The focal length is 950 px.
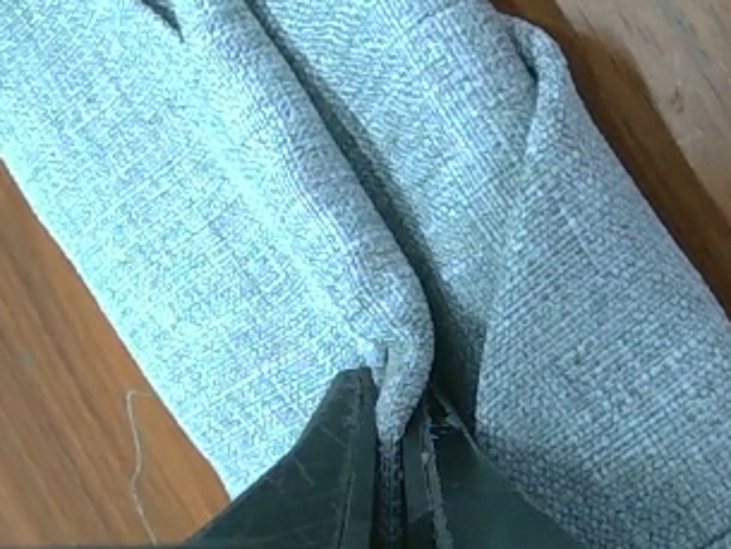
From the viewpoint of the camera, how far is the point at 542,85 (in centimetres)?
11.7

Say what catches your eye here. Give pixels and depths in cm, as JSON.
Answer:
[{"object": "napkin", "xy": [216, 49], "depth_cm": 13.4}]

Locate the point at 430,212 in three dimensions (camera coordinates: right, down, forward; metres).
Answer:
(0.009, -0.008, 0.127)

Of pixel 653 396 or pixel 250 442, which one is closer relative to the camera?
pixel 653 396

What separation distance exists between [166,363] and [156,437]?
42 millimetres

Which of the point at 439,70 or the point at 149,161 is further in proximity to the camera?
the point at 149,161

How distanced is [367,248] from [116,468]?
11.4 centimetres

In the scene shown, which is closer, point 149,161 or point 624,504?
point 624,504

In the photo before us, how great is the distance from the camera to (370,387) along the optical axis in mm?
134

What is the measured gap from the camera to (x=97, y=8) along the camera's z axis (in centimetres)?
15.0

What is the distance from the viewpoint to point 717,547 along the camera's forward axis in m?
0.110

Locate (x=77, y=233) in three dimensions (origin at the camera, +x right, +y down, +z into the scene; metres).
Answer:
(-0.050, -0.007, 0.168)

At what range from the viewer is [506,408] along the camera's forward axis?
0.115m

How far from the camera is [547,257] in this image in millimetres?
113

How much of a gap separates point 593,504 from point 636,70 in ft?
0.181

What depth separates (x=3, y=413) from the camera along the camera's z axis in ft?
0.774

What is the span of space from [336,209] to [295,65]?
0.90 inches

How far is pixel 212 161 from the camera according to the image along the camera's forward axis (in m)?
0.150
